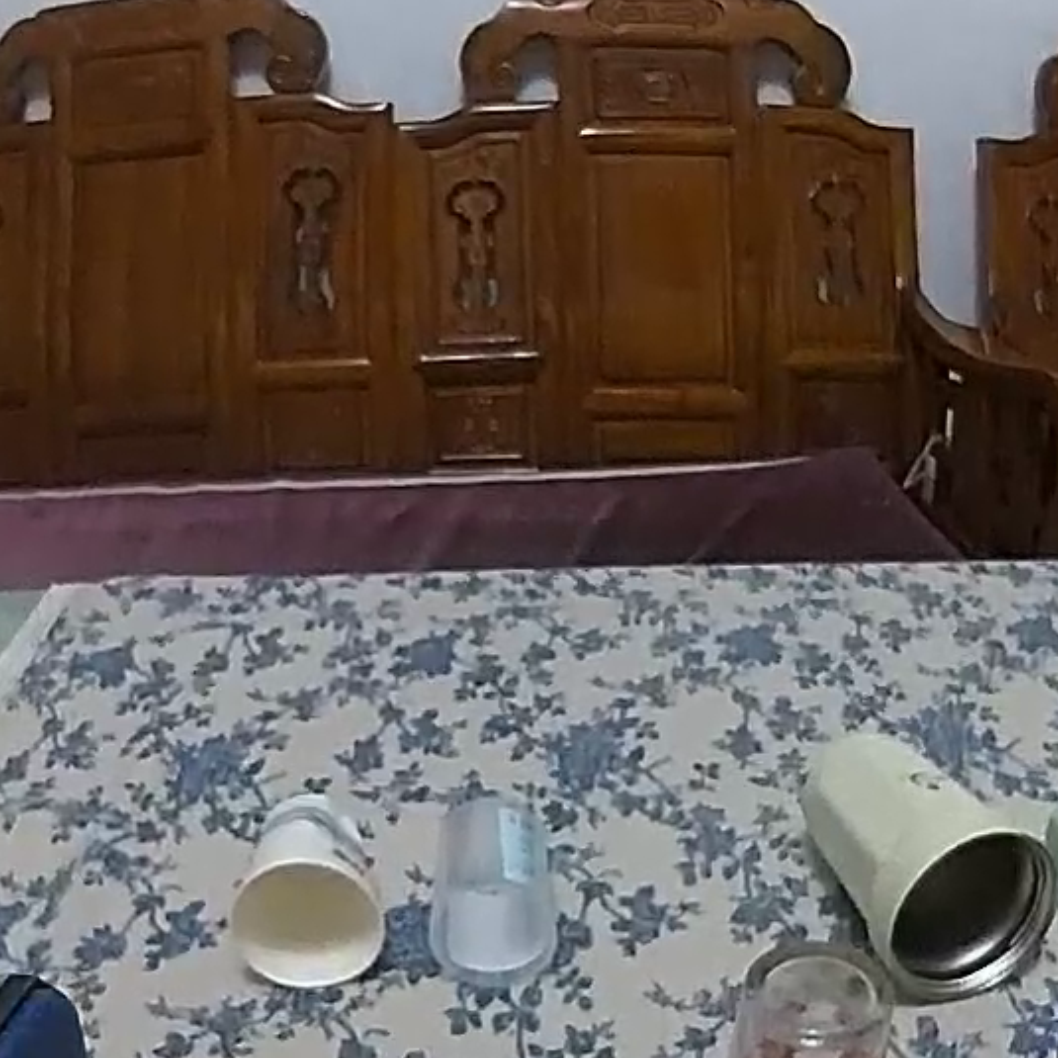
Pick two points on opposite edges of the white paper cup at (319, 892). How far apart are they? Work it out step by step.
True span ≈ 6.7 cm
Endpoints: (234, 892), (378, 892)
Apparent span = 378 − 234 = 144 px
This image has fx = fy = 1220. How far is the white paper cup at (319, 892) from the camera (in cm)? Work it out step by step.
Distance = focal length × true span / apparent span = 1220 × 6.7 / 144 = 56.8 cm
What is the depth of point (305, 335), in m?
1.567
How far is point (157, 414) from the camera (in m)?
1.580
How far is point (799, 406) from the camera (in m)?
1.609
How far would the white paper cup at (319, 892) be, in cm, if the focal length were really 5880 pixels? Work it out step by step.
Distance = focal length × true span / apparent span = 5880 × 6.7 / 144 = 273.6 cm
